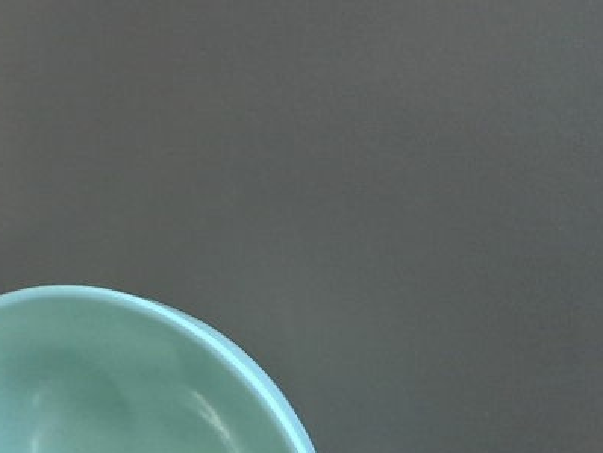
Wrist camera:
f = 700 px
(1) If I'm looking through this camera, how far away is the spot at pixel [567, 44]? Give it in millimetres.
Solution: The depth is 205 millimetres.
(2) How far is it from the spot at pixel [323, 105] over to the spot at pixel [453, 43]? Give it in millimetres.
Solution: Looks like 43 millimetres.
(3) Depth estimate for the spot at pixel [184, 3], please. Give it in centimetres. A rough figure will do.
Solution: The camera is 23 centimetres from the spot at pixel [184, 3].
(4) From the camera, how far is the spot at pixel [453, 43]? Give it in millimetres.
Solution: Approximately 212 millimetres.
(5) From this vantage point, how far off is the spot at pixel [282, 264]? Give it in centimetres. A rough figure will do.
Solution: About 22 centimetres from the camera.
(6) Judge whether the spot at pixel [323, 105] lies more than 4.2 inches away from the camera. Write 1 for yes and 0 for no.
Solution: 1
